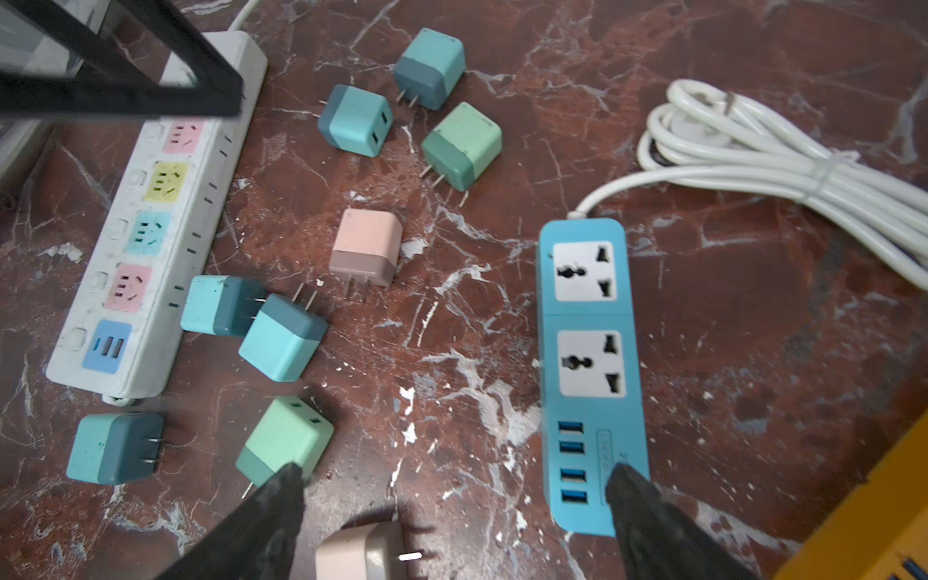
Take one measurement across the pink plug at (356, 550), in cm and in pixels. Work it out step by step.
Actual size ≈ 5.1 cm
Endpoints: (316, 550), (405, 550)
Size in the image = 405 - 316 = 89 px
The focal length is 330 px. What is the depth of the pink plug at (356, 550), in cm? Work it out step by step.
Depth = focal length * actual size / size in the image = 330 * 5.1 / 89 = 18.9 cm
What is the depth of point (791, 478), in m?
0.179
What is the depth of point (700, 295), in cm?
20.8
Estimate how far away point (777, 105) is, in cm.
22.7
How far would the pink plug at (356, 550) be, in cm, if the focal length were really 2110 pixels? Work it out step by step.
Depth = focal length * actual size / size in the image = 2110 * 5.1 / 89 = 120.9 cm
